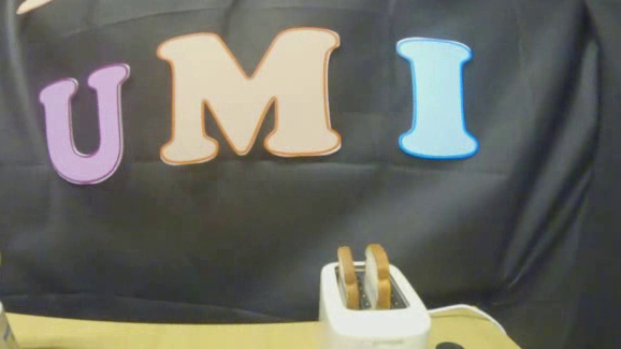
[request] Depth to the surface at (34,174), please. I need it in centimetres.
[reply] 61.6 centimetres.
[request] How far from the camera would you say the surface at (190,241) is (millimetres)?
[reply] 702 millimetres.
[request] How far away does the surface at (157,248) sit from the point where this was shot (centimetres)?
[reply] 69.3 centimetres.
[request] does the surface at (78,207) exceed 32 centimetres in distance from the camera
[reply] Yes.
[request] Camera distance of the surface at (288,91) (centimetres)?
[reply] 70.7 centimetres.
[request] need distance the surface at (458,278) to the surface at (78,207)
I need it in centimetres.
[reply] 87.2 centimetres.
